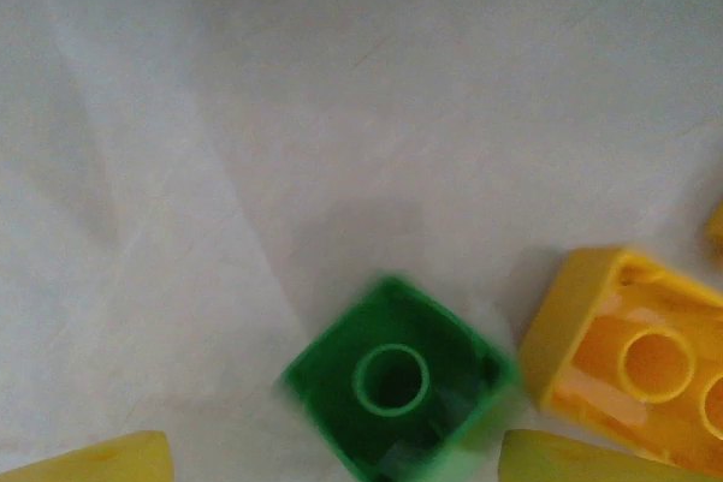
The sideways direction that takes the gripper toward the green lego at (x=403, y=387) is right.
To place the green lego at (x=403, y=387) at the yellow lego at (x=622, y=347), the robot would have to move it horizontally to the right in the image.
